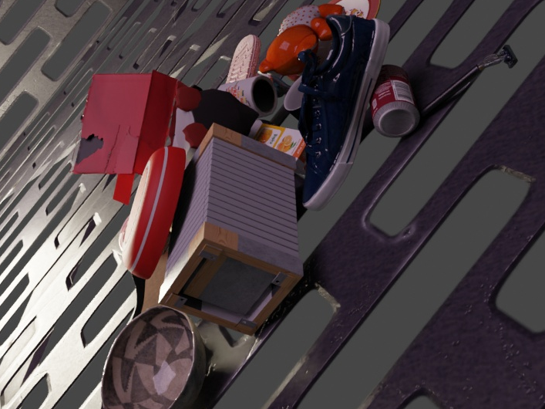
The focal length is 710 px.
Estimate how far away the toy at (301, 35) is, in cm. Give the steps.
Opposite edges: (325, 3), (282, 76)
Physical span parallel to the image plane ≈ 15.4 cm
Span in pixels = √((325 − 282)² + (76 − 3)²) = 85 px
Depth = focal length × physical span ÷ span in pixels = 710 × 15.4 ÷ 85 = 128.6 cm
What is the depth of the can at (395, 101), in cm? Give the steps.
Opposite edges: (382, 66), (405, 136)
Physical span parallel to the image plane ≈ 10.7 cm
Span in pixels = √((405 − 382)² + (136 − 66)²) = 74 px
Depth = focal length × physical span ÷ span in pixels = 710 × 10.7 ÷ 74 = 102.7 cm
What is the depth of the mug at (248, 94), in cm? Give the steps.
Opposite edges: (224, 83), (270, 114)
Physical span parallel to the image plane ≈ 10.2 cm
Span in pixels = √((270 − 224)² + (114 − 83)²) = 55 px
Depth = focal length × physical span ÷ span in pixels = 710 × 10.2 ÷ 55 = 131.7 cm
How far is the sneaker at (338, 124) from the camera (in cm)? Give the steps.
Opposite edges: (359, 17), (303, 208)
Physical span parallel to the image plane ≈ 28.9 cm
Span in pixels = √((359 − 303)² + (208 − 17)²) = 199 px
Depth = focal length × physical span ÷ span in pixels = 710 × 28.9 ÷ 199 = 103.1 cm
